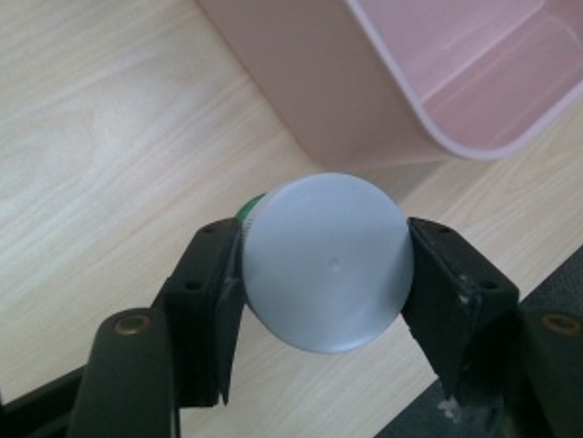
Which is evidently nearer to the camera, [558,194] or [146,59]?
[146,59]

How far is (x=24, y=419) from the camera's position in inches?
2.37

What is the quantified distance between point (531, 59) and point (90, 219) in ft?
0.768

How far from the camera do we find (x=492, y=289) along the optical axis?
0.236ft

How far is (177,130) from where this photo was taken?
22.5 centimetres

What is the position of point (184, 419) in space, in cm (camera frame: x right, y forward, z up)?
(-6.0, 23.3, -11.3)

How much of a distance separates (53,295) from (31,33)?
13.1 cm

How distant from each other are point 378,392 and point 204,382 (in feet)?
0.719

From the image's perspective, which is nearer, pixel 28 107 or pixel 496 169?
pixel 28 107

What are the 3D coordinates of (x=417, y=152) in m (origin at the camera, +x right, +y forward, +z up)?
(0.044, 0.148, 0.023)

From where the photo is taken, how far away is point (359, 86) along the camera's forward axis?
0.476 ft

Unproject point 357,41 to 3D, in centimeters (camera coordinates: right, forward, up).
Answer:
(2.0, 12.7, 5.3)

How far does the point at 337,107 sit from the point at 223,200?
9.2 cm

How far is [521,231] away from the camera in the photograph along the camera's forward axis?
291 mm

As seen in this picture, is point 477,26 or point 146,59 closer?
point 146,59

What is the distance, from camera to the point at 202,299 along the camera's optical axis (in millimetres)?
71

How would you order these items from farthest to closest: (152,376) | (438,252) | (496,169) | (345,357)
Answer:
(496,169)
(345,357)
(438,252)
(152,376)

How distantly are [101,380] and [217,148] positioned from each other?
0.187m

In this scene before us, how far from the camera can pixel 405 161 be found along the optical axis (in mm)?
170

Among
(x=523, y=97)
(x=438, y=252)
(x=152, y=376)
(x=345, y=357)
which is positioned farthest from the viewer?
(x=345, y=357)

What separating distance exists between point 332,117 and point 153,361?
14.2cm

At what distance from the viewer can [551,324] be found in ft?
0.222

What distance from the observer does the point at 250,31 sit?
18.9 cm
